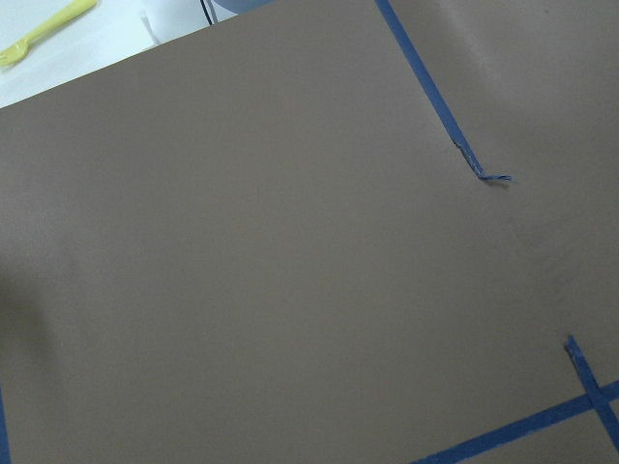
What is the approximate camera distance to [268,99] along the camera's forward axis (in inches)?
15.37

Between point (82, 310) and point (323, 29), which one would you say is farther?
point (323, 29)

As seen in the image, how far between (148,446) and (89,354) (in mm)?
83

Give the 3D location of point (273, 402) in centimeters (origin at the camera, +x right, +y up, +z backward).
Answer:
(-2.6, -11.9, -31.8)

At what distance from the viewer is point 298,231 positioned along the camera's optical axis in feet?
1.155

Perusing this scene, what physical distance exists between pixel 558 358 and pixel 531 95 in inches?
8.07

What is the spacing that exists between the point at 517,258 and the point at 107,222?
32.3cm

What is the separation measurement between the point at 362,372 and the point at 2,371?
0.910 feet

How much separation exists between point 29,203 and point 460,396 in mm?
380

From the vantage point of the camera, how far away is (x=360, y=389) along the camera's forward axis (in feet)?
1.028

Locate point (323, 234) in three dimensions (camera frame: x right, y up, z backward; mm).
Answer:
(10, 0, -349)

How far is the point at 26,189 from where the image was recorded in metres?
0.393

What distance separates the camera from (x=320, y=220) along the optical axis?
1.157ft

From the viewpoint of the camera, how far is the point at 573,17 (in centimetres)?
37.8

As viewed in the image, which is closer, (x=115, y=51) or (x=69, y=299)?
(x=69, y=299)

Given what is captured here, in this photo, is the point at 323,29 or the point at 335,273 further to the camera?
the point at 323,29

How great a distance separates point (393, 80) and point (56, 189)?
0.304 m

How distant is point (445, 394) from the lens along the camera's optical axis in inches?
12.04

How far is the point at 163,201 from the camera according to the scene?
0.373m

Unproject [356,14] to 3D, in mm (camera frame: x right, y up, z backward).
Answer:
(42, 198, -405)

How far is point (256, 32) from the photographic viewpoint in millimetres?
412

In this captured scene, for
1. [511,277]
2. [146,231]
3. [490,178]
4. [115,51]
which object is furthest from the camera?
[115,51]

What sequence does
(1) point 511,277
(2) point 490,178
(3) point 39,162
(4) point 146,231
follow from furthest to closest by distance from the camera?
1. (3) point 39,162
2. (4) point 146,231
3. (2) point 490,178
4. (1) point 511,277
